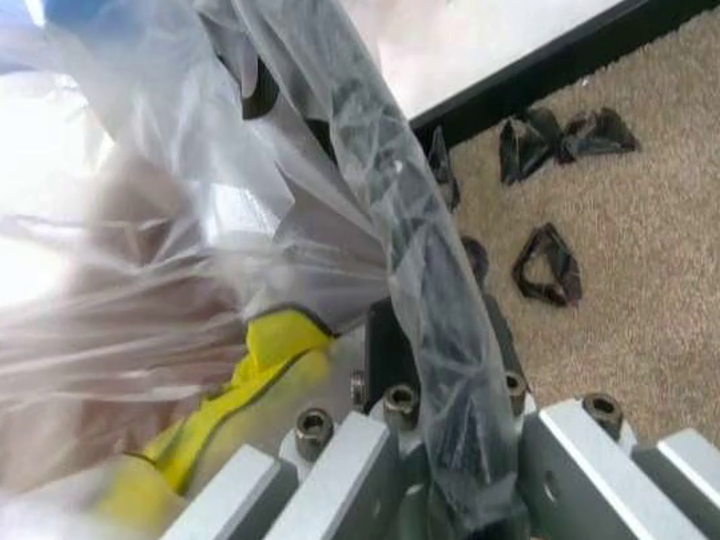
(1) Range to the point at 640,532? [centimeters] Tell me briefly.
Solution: 5.8 centimetres.
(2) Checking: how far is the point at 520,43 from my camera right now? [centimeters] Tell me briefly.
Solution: Close to 41.4 centimetres.
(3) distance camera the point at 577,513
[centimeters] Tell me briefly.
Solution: The point at 577,513 sits about 7.2 centimetres away.
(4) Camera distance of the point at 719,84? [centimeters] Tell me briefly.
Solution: Approximately 37.4 centimetres.
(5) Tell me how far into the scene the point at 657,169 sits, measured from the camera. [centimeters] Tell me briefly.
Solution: That's 38.1 centimetres.
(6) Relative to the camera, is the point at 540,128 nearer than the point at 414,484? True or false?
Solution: false
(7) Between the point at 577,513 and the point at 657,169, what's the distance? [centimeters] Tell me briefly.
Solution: The distance is about 40.1 centimetres.
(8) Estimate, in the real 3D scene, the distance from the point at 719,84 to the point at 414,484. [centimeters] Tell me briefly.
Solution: I'd say 45.1 centimetres.
